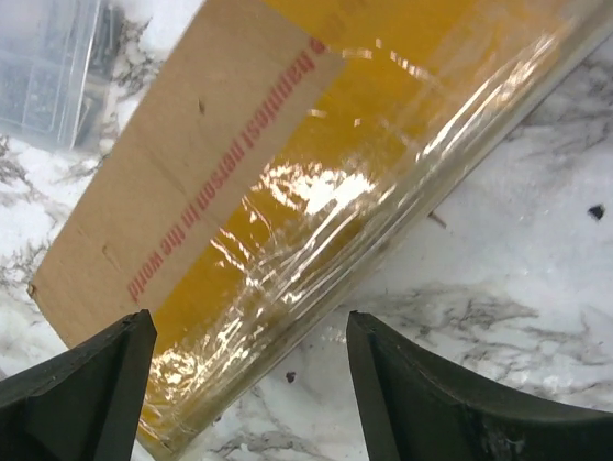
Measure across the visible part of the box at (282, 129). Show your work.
Physical span ≈ 12.4 cm
Edge pixels: (186, 33), (395, 242)
Apparent span = sqrt((395 - 186)^2 + (242 - 33)^2) = 296 px
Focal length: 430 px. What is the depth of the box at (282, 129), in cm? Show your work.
Distance from the camera = focal length * physical span / apparent span = 430 * 12.4 / 296 = 18.0 cm
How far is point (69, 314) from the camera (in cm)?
22.0
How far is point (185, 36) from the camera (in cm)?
18.3
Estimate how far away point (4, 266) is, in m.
0.451
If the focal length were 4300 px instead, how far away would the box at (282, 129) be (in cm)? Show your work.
Distance from the camera = focal length * physical span / apparent span = 4300 * 12.4 / 296 = 180.1 cm
